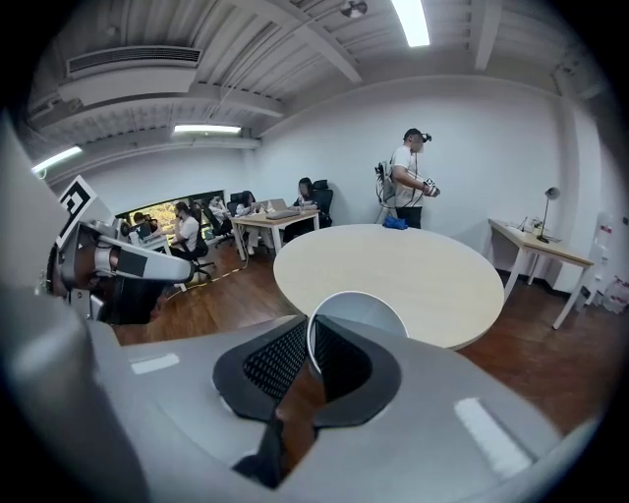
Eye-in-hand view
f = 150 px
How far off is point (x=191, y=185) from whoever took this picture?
About 2.769 m from the camera.
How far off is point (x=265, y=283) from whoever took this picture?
About 1.641 m from the camera.
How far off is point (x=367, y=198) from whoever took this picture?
About 2.058 m from the camera.
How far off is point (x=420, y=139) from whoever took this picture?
About 1.036 m from the camera.
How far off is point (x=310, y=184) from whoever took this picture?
About 2.035 m from the camera.
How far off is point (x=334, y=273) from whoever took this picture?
About 0.473 m from the camera.
